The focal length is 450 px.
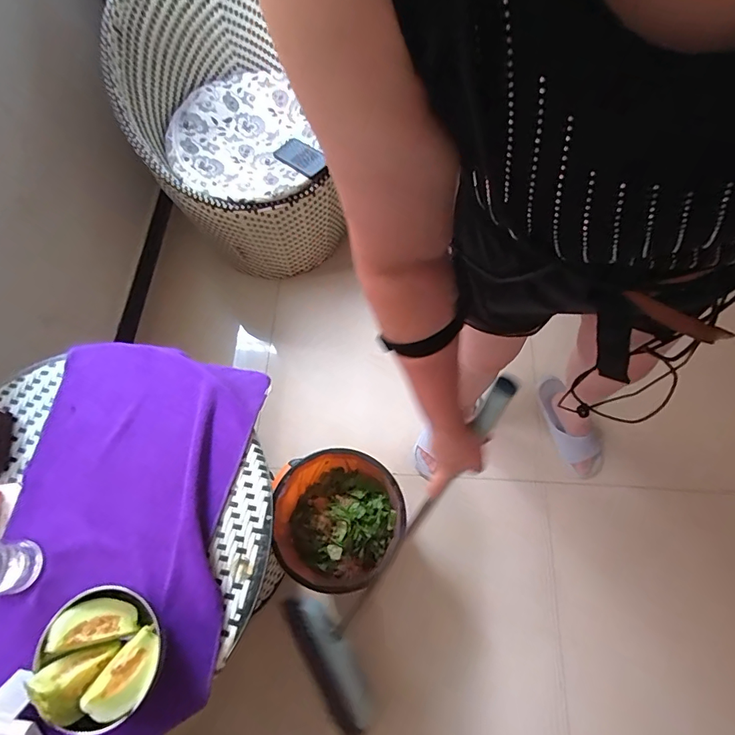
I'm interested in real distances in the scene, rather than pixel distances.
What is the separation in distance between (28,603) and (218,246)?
151.4 centimetres

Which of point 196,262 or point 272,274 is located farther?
point 196,262

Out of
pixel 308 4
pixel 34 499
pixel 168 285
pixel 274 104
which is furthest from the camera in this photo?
pixel 168 285

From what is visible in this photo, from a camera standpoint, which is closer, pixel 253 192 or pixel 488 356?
pixel 488 356

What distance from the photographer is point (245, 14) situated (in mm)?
1188

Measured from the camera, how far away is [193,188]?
1.135m

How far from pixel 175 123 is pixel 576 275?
1232 mm

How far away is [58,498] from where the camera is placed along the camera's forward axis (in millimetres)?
646

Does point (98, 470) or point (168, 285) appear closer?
point (98, 470)

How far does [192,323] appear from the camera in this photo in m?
1.784

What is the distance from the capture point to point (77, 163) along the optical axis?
52.08 inches

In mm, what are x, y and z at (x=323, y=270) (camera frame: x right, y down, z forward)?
(-156, -348, 1608)

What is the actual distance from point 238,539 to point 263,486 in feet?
0.258

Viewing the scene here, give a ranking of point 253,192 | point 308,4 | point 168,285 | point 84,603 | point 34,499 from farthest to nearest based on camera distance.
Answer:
point 168,285 > point 253,192 > point 34,499 > point 84,603 > point 308,4

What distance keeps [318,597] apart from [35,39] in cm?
149.7

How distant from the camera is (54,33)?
1.169 meters

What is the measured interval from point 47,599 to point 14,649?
62mm

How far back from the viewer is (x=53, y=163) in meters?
1.238

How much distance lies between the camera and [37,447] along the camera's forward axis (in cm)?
69.1

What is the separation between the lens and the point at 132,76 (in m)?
1.126

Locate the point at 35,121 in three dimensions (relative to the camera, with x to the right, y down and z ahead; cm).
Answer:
(-85.6, -63.5, 116.0)

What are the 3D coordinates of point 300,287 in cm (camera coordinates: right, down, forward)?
(-23.5, -27.9, 157.2)

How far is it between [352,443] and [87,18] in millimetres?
1454
